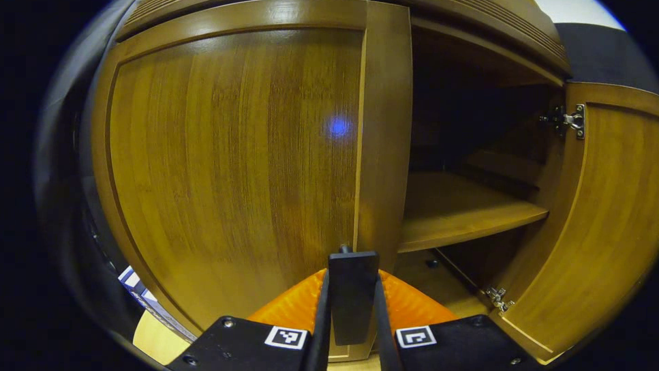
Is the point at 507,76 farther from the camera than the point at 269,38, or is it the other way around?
The point at 507,76
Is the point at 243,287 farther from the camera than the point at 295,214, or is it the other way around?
The point at 243,287
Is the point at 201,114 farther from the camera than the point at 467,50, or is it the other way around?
The point at 467,50
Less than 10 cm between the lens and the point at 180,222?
Nope
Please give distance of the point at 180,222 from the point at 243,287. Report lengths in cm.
~8.3 cm
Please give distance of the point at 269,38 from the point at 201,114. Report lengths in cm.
~6.7 cm
